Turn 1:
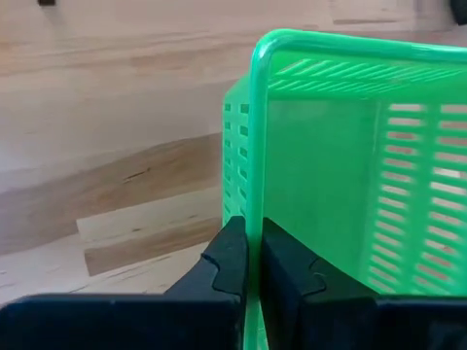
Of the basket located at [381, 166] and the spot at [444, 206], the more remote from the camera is the basket located at [381, 166].
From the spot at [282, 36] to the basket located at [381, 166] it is 13.6 cm.
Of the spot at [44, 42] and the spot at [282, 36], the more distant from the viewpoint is the spot at [44, 42].
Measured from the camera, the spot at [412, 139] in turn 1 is 17.5 cm away.
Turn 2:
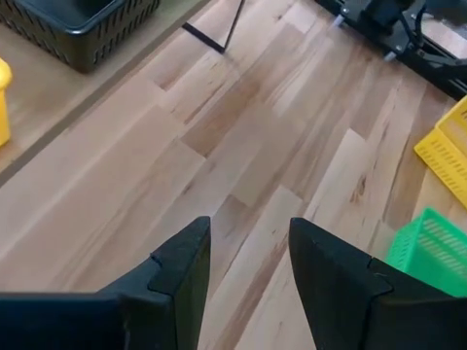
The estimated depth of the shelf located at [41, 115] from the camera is 18.4 cm.
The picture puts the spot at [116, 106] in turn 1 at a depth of 24.2 cm.
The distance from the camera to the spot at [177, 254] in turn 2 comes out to 7.5 cm.
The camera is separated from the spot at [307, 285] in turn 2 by 9.0 cm.
